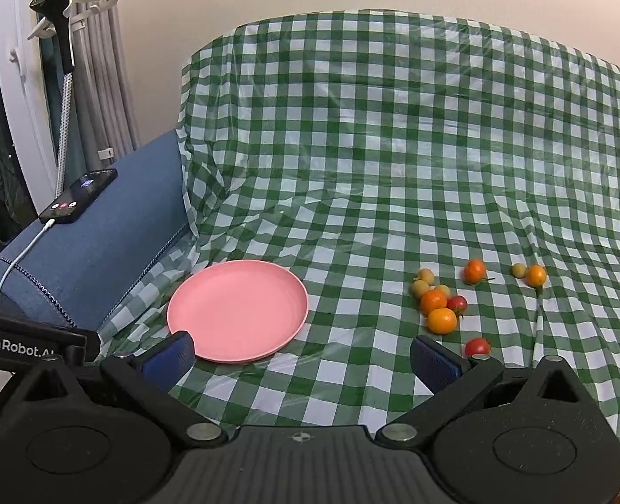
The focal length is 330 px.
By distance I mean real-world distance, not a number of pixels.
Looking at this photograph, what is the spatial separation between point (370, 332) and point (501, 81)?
26.20 inches

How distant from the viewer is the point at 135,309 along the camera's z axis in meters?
0.412

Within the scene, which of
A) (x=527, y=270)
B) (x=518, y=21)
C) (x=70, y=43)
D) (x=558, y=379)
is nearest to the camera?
(x=558, y=379)

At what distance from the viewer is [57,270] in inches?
12.88

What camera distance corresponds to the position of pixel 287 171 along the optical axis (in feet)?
2.436

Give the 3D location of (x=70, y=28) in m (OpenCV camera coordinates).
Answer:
(-0.614, -0.584, 0.536)

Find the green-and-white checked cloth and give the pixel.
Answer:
(395, 147)

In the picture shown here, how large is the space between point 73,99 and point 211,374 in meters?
0.834

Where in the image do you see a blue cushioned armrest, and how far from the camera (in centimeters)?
(98, 249), 38.9 centimeters

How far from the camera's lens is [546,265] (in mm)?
510

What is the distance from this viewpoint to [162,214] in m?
0.530

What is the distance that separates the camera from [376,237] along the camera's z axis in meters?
0.606

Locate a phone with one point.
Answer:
(79,196)

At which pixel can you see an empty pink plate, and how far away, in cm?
(237, 310), 46.2 cm

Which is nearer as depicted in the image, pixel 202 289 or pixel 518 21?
pixel 202 289

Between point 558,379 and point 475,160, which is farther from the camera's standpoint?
point 475,160

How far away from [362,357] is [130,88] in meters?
1.156

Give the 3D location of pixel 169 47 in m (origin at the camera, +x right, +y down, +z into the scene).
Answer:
(-0.449, -0.667, 0.856)

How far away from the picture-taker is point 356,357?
39.6cm

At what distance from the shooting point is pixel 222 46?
2.278 ft

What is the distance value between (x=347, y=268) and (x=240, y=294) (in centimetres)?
17.9
